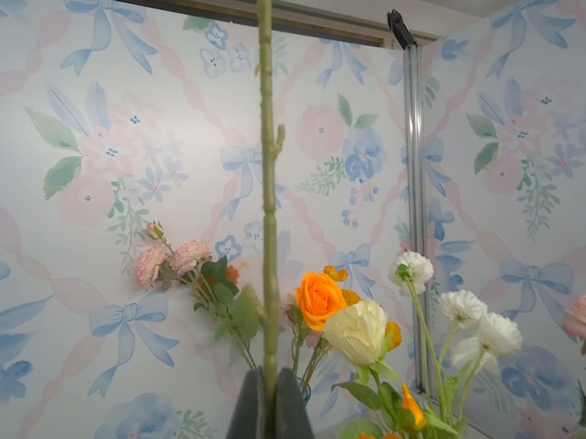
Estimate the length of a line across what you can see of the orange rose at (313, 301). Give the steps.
Real size ≈ 6.3 cm
Edge pixels: (302, 313), (335, 282)
Size in pixels = √((335 - 302)² + (313 - 282)²) = 45 px
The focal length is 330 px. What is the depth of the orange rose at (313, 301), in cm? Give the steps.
Distance = focal length × real size / size in pixels = 330 × 6.3 / 45 = 46.2 cm
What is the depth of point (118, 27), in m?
0.624
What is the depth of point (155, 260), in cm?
59.6
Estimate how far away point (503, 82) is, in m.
0.753
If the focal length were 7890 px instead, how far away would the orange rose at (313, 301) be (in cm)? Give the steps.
Distance = focal length × real size / size in pixels = 7890 × 6.3 / 45 = 1104.6 cm
